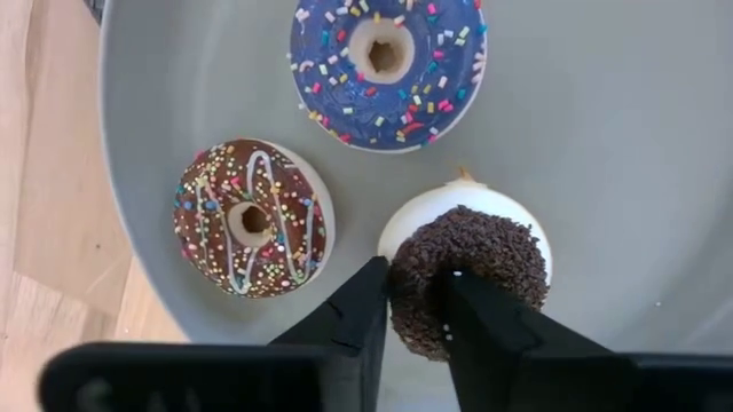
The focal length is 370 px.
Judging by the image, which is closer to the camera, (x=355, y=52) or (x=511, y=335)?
(x=511, y=335)

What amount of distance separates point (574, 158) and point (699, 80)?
0.114ft

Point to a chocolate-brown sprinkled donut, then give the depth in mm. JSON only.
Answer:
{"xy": [253, 218], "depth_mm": 107}

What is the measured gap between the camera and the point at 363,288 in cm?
8.1

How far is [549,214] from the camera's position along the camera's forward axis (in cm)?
11.0

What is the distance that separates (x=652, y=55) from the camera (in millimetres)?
95

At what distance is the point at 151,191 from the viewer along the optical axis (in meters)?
0.11

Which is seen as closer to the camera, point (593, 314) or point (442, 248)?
point (442, 248)

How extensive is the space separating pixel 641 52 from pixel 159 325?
18.6cm

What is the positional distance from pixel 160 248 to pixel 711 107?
15.8 cm

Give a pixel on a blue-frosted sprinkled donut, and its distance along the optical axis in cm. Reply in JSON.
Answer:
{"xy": [387, 69], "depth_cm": 9.0}

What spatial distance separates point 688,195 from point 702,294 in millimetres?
30

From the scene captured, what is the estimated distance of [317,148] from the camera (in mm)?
112

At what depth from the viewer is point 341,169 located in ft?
0.37

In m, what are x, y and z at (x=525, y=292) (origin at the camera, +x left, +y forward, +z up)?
(-0.038, 0.091, -0.020)

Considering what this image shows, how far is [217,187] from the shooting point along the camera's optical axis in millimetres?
101

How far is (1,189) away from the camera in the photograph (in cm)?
13.9

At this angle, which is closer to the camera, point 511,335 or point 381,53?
point 511,335

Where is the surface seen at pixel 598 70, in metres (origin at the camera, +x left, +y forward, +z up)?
(-0.061, 0.098, 0.037)
